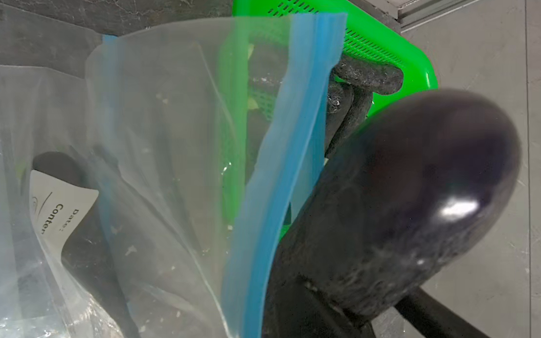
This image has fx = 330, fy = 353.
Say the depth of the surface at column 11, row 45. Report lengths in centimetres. 25.9 centimetres.
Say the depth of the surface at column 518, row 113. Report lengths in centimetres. 57.0 centimetres.
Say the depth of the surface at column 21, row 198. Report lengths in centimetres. 25.2 centimetres.
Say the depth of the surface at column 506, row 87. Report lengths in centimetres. 58.6 centimetres.
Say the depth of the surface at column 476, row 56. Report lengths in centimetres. 62.5 centimetres.
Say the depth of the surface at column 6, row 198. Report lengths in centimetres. 24.6 centimetres.
